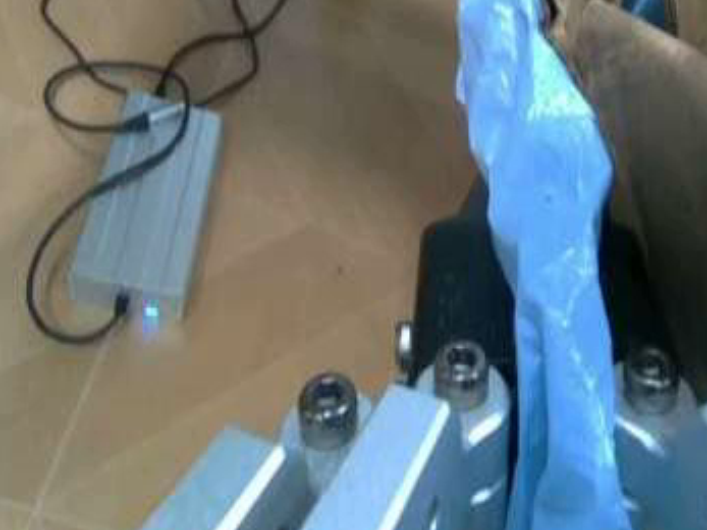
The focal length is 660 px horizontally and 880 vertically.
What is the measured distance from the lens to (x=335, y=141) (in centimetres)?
109.8

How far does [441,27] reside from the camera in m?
1.288

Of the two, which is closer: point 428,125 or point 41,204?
point 41,204

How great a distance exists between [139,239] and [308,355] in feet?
0.794

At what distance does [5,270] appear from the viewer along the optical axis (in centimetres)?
89.0

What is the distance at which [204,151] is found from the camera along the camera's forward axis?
0.975 meters

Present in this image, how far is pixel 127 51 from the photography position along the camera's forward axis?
1.084 m

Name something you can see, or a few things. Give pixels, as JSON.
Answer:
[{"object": "blue bag", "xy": [528, 182]}]

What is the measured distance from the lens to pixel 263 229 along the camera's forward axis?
0.995 metres

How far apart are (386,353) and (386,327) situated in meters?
0.033

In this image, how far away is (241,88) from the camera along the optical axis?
1.103 meters

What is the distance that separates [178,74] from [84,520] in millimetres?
525

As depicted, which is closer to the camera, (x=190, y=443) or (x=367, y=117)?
(x=190, y=443)

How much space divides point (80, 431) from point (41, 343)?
99 millimetres

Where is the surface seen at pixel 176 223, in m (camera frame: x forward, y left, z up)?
(0.915, 0.226, 0.043)

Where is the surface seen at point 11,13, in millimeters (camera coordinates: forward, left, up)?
(1066, 505, 286)

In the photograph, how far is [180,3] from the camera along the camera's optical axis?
3.788ft

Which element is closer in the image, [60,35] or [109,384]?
[109,384]
